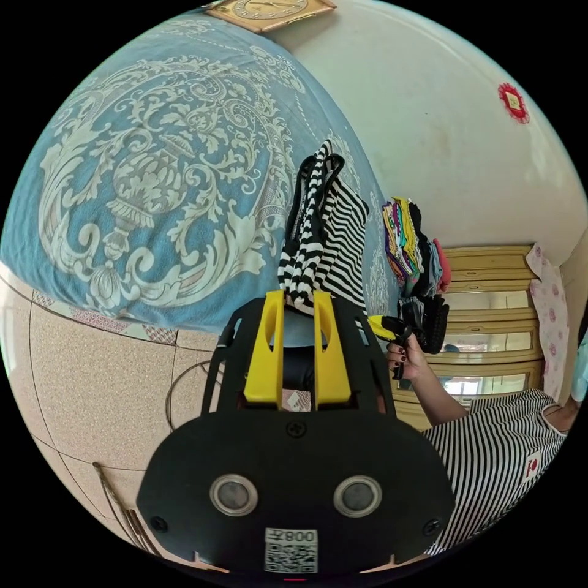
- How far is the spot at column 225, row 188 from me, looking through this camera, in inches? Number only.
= 6.6
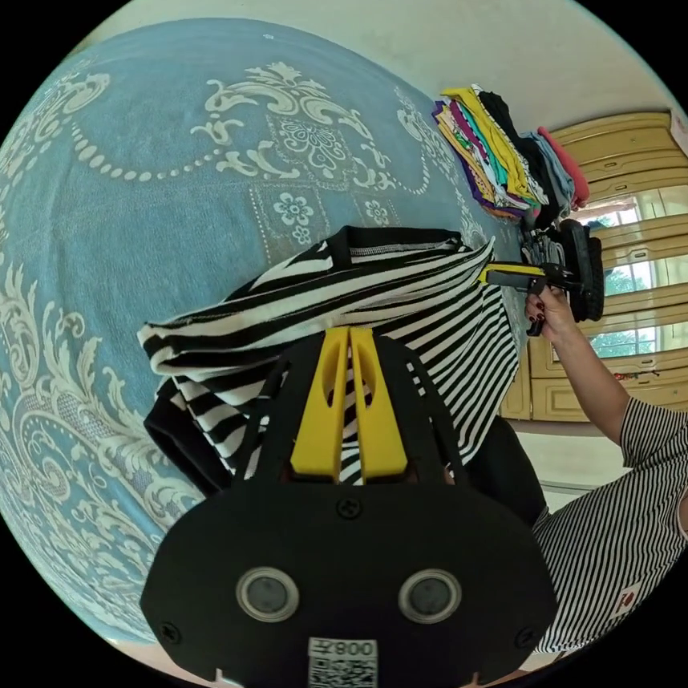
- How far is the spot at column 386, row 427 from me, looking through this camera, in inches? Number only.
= 2.9
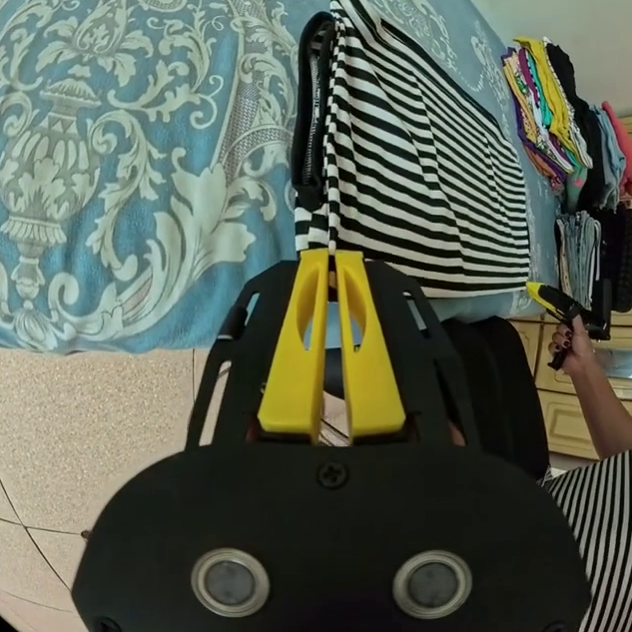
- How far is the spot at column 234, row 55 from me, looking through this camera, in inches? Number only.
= 6.5
